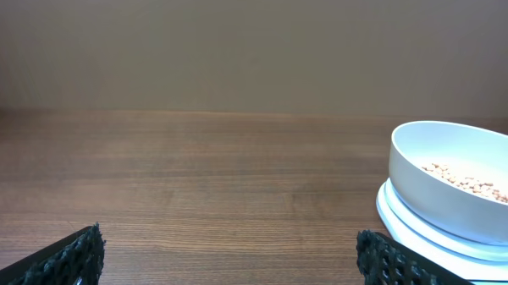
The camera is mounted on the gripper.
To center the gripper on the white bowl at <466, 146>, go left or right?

Looks like right.

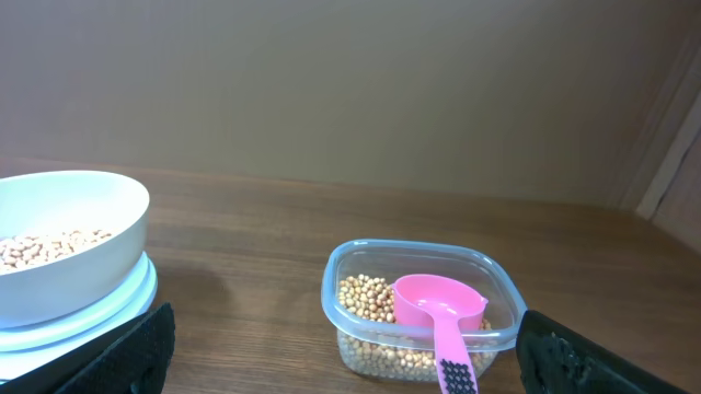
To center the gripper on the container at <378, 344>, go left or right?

Looks like right.

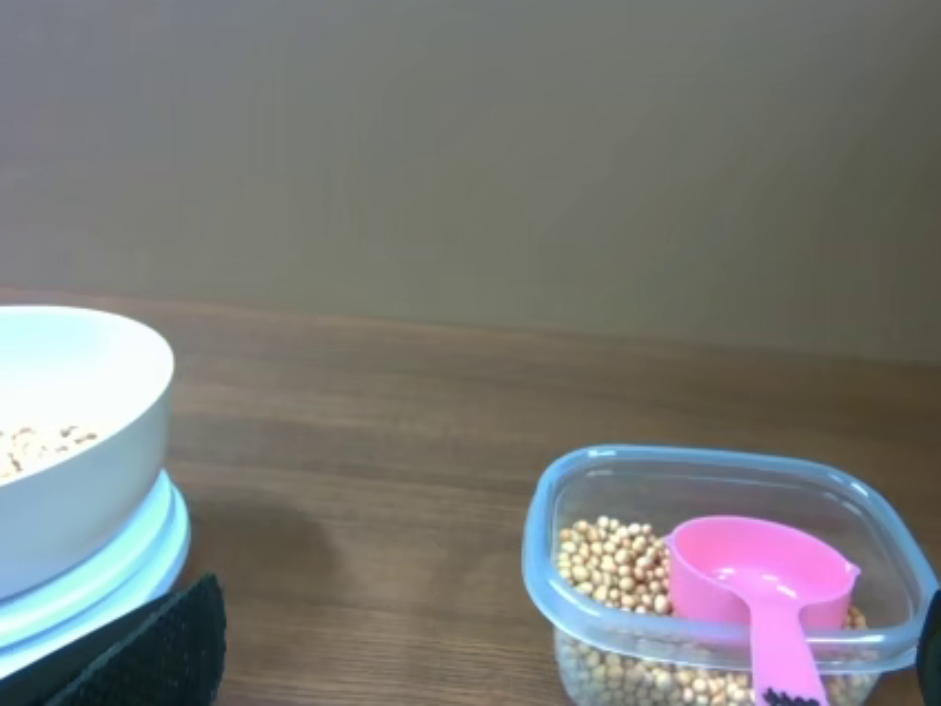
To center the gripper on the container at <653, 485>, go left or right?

Looks like right.

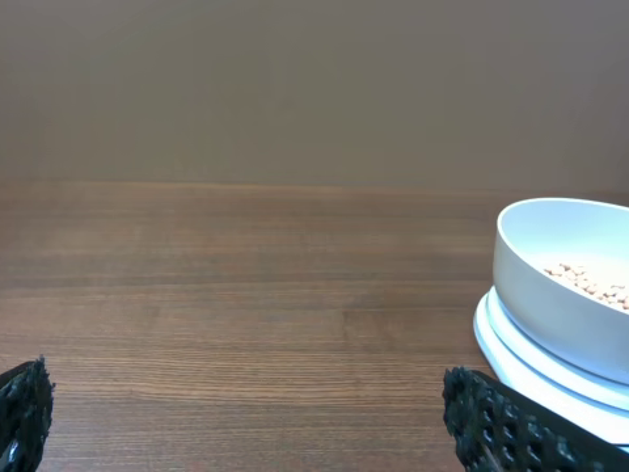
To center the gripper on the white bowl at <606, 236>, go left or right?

Looks like right.

